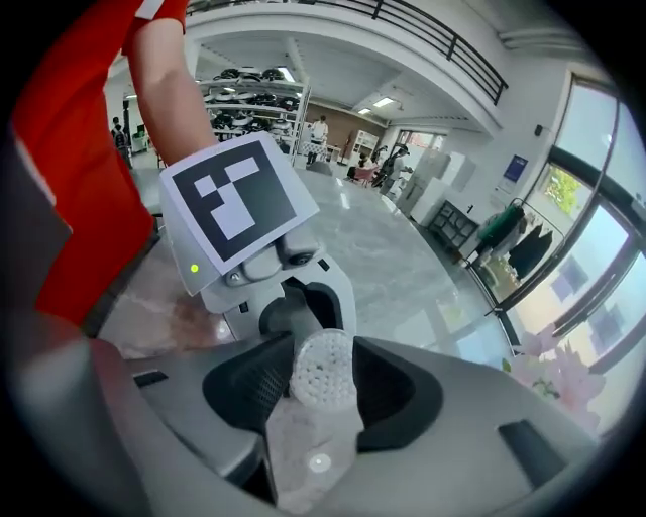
Not the pixel distance, the real one: how far is the surface at (404, 268) from the surface at (431, 221)? Measure in metres. Round it. Answer in JSON. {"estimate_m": 2.9}
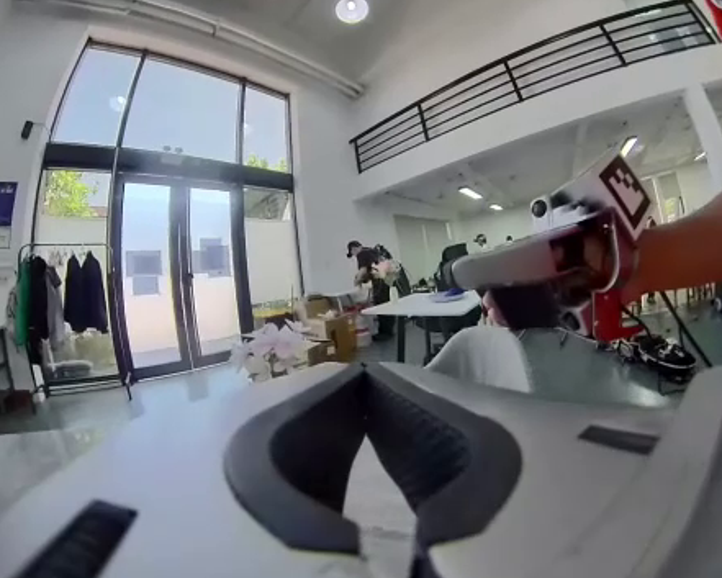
Not the pixel distance, the real one: how far is the surface at (421, 230) from the surface at (212, 343)? Measure in metres. Round it. Answer in JSON. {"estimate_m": 4.8}
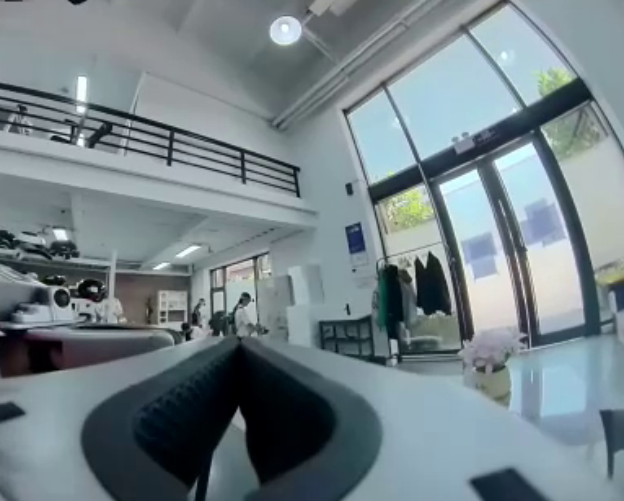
Not the pixel distance, the real one: how far is the surface at (302, 159) from the surface at (321, 154)? Measure in metres. Round it. Answer in JSON. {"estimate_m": 0.4}
